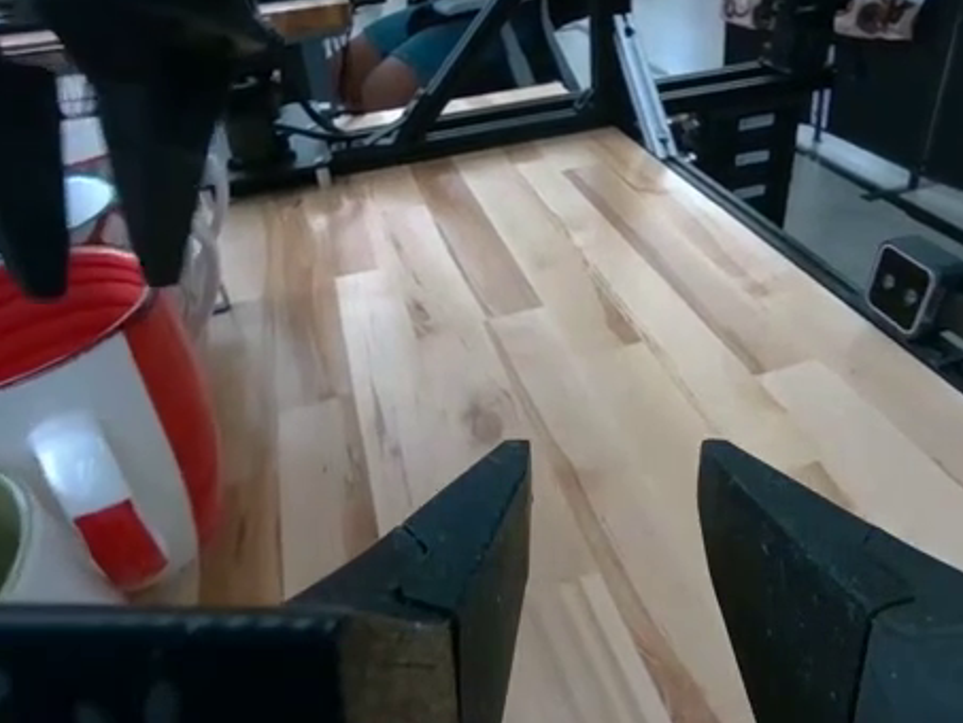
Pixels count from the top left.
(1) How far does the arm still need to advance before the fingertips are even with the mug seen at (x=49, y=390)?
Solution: 7.3 centimeters
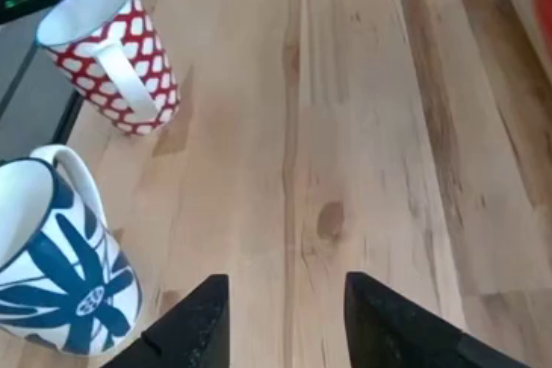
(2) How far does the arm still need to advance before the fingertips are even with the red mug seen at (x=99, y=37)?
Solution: 26.7 centimeters
